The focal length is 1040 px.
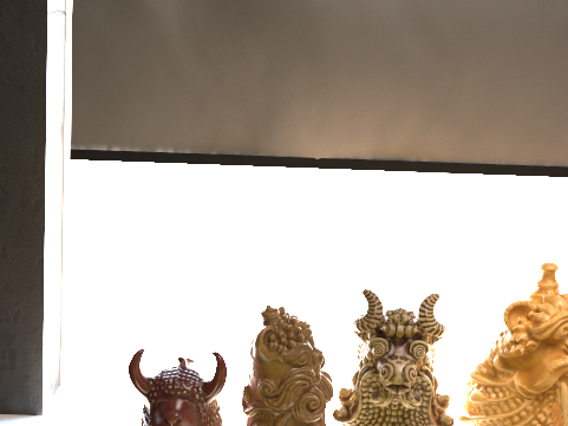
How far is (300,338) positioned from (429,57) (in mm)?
958

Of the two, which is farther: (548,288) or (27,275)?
(27,275)

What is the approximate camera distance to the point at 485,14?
9.32 ft

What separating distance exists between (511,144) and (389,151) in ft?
1.11

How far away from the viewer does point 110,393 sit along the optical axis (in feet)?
10.5

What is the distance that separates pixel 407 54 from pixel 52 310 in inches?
50.1

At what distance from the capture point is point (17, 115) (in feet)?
9.37

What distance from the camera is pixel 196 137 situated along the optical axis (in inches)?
114

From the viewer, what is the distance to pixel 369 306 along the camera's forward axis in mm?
2318

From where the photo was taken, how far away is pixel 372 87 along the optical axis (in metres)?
2.86

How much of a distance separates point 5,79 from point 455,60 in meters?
1.24

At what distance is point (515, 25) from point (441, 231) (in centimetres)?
70

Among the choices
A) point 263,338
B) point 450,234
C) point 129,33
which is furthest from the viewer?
point 450,234

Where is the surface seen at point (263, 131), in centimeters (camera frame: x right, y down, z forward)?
(-6, -23, 288)

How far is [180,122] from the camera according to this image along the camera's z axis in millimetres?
2873

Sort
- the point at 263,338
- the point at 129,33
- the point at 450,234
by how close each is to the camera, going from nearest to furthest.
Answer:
the point at 263,338 < the point at 129,33 < the point at 450,234

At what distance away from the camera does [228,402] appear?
3175 mm

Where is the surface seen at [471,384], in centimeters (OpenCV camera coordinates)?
(42, 39, 240)

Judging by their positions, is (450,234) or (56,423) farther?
(450,234)

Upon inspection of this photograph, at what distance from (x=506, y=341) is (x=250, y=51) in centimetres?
106

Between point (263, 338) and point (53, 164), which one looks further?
point (53, 164)

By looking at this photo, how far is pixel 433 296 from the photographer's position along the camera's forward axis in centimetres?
232

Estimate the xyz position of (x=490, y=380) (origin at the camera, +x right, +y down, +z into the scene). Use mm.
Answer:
(454, 368, 2340)
